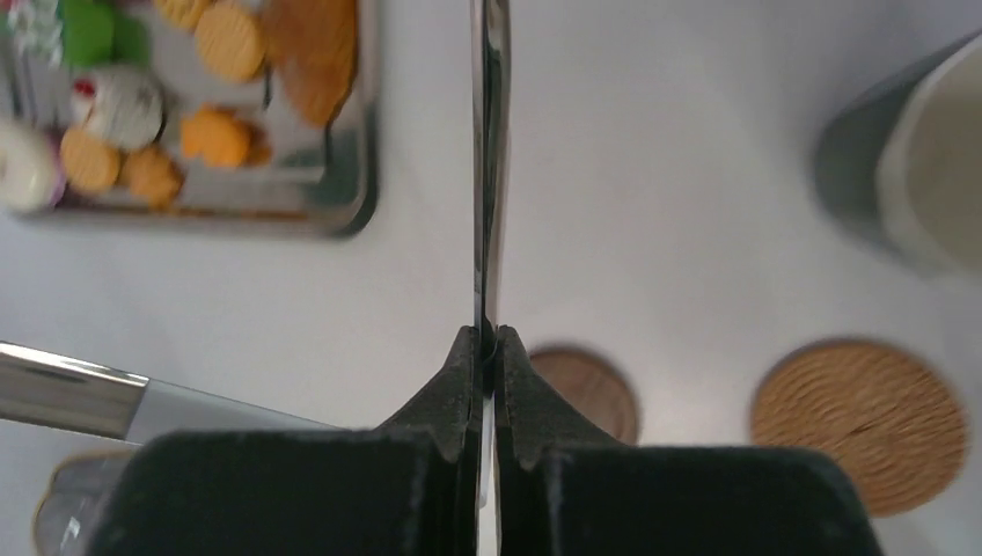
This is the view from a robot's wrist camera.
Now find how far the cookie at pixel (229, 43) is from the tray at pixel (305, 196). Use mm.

105 mm

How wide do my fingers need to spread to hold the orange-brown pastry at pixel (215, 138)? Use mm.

38 mm

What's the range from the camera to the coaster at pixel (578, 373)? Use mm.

299 mm

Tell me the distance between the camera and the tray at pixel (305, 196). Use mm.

333 mm

